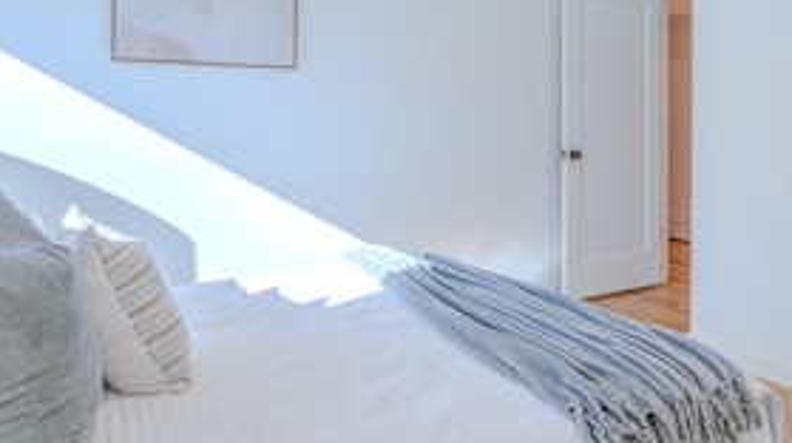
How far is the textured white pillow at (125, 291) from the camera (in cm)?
150.6
